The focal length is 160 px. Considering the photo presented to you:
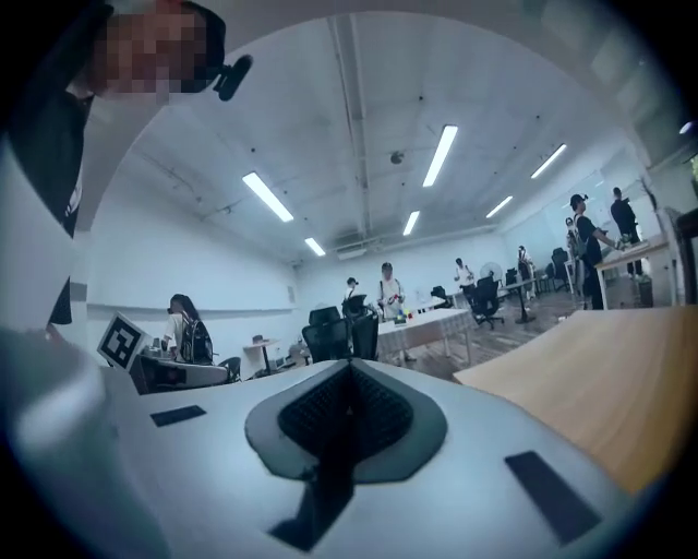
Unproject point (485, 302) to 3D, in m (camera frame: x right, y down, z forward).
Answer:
(2.645, 0.466, 2.699)

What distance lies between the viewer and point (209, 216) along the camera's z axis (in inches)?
99.33

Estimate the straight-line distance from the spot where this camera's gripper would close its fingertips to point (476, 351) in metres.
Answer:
2.918

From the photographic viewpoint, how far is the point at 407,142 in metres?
2.429

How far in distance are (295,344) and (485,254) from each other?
23.616ft

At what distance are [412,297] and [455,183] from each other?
12.047ft

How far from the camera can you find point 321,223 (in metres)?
4.225

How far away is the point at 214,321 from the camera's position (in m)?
2.338

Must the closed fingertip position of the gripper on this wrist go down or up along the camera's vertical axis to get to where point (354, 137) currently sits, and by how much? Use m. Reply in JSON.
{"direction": "up", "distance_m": 2.169}

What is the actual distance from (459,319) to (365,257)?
4.224 meters

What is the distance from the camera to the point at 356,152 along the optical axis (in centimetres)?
226.8

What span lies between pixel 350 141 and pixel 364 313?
256.1 cm

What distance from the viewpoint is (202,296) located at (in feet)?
7.172

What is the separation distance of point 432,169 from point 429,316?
7.338ft

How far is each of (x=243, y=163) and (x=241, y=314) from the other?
281.2cm

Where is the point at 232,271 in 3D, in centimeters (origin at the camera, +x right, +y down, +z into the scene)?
(-245.8, -16.5, 301.2)

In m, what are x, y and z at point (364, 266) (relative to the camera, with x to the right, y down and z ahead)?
(0.468, -0.415, 5.552)

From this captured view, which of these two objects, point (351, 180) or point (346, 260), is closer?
point (351, 180)

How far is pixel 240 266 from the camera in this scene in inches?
128.10

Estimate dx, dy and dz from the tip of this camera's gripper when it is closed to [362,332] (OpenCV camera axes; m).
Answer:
(0.090, 0.327, 1.039)

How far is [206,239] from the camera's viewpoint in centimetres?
245.7

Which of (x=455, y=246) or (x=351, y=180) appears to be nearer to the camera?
(x=351, y=180)

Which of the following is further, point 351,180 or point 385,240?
point 385,240

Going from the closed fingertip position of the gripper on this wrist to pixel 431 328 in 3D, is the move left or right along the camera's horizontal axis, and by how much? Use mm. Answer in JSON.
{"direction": "right", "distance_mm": 861}

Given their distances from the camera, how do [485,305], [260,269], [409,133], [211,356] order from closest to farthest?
[211,356] → [409,133] → [485,305] → [260,269]

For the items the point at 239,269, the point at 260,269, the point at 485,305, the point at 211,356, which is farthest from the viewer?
the point at 260,269

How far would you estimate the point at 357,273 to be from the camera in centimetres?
555.9
